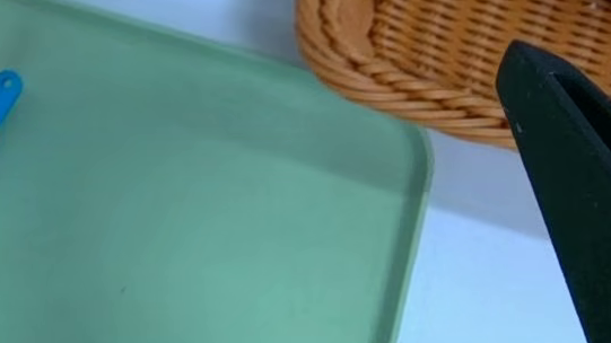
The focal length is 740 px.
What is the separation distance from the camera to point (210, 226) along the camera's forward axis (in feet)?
1.100

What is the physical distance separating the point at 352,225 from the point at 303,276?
33mm

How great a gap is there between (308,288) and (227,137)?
7.7 cm

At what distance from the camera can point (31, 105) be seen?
1.091 ft

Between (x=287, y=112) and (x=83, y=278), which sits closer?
(x=83, y=278)

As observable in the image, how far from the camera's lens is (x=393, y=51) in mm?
354

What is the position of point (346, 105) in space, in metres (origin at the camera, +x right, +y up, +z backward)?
(0.018, 0.032, -0.355)

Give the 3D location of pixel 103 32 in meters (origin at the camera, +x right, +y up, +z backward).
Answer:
(-0.099, 0.068, -0.345)

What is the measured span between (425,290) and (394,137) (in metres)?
0.070

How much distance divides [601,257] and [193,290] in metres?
0.248

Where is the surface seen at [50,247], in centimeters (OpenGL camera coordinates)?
(-11.5, -3.5, -32.2)

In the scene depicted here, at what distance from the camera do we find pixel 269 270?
336mm

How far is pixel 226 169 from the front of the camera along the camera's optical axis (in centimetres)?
34.2

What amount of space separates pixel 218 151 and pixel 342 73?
9.3cm

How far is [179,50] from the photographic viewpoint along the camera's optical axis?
0.349m

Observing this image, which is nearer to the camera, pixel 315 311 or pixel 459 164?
pixel 315 311

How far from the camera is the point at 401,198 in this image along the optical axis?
352 millimetres

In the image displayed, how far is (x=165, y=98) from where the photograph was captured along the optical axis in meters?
0.344

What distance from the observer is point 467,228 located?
14.03 inches

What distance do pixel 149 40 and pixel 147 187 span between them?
73 millimetres
